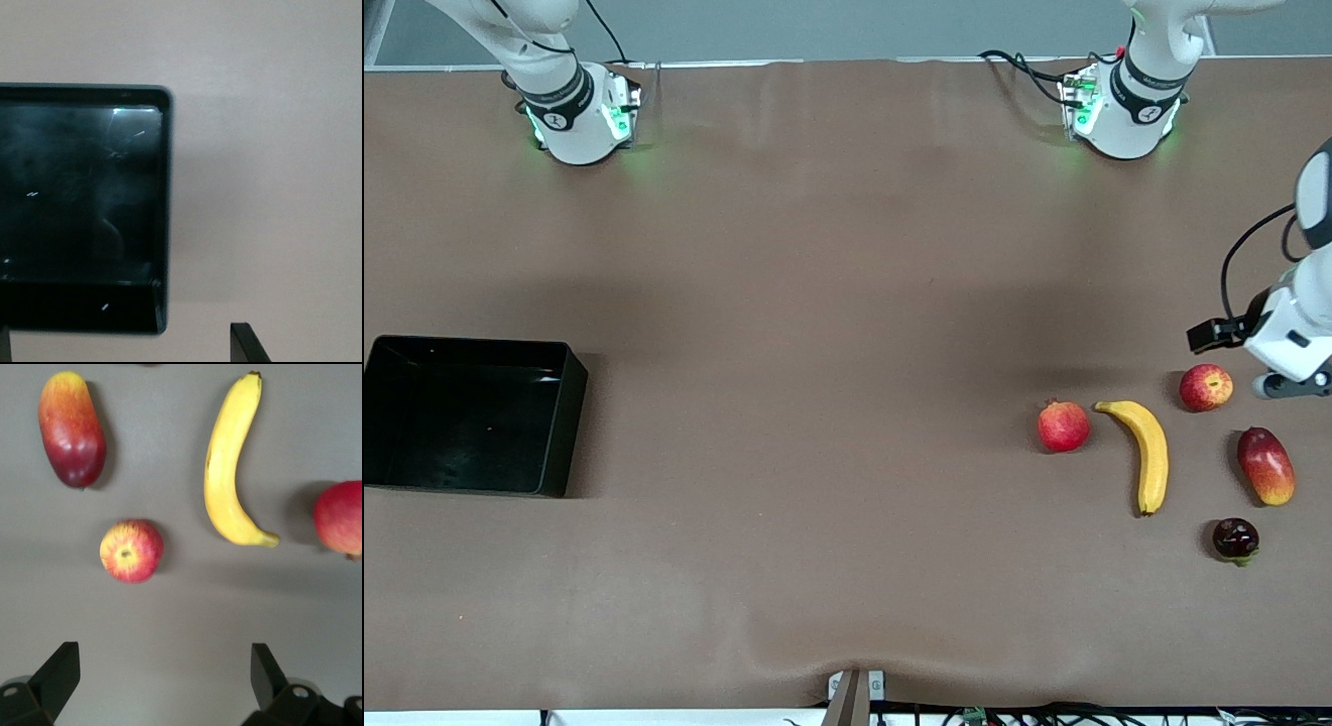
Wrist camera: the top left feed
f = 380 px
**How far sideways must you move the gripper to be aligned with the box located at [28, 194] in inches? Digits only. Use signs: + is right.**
-5.0

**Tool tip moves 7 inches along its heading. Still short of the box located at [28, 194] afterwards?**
Yes

